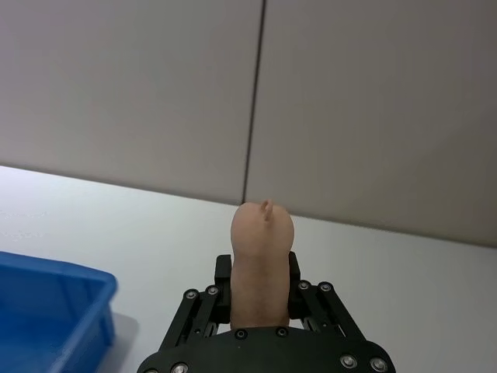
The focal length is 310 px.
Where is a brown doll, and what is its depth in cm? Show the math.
Location: (261, 227)
Edge pixels: (233, 264), (288, 264)
Apparent size = 288 − 233 = 55 px
True size ≈ 2.7 cm
Distance from the camera = focal length × true size ÷ apparent size = 310 × 2.7 ÷ 55 = 15.2 cm
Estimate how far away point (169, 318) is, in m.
0.315
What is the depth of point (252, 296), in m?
0.148
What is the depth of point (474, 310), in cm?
34.5
